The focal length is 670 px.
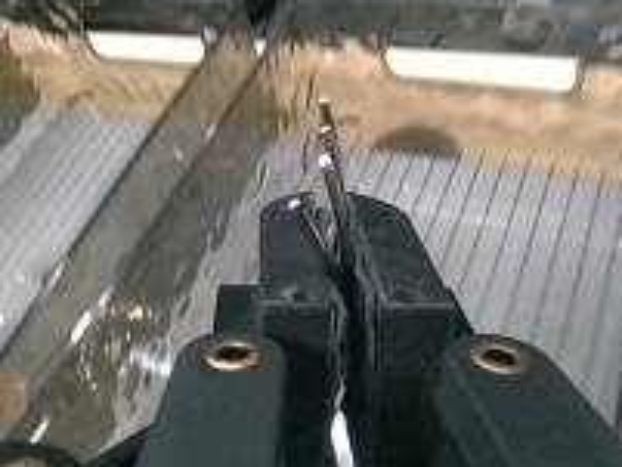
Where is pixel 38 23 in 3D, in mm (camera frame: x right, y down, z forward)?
(-155, -119, 364)

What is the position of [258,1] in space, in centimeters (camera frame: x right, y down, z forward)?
(-11.8, -51.7, 146.6)

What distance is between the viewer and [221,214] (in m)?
0.27

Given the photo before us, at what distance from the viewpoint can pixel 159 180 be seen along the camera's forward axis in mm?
265

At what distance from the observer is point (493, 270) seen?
0.28 meters

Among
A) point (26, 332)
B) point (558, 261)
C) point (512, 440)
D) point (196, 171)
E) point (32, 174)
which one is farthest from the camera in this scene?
point (32, 174)

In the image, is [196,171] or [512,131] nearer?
[196,171]

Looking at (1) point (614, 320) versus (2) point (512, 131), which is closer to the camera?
(1) point (614, 320)

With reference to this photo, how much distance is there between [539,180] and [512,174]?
1.2 centimetres

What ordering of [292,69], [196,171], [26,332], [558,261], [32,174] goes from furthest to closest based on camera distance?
[32,174], [292,69], [558,261], [196,171], [26,332]

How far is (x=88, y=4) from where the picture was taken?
0.34 metres

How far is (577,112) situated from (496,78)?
3.6 centimetres

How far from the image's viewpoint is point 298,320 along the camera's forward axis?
77mm

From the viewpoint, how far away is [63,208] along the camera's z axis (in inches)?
13.95

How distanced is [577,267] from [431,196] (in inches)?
2.67

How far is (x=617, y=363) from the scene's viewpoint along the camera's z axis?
0.806 ft

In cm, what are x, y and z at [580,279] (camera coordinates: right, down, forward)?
(10.3, 1.7, 26.8)

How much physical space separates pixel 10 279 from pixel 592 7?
0.951 feet

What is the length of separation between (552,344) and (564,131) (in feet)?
0.31

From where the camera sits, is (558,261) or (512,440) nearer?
(512,440)

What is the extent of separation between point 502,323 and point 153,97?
0.23 m

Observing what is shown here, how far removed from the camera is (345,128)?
13.58 inches

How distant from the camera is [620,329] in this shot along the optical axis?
25.3 centimetres
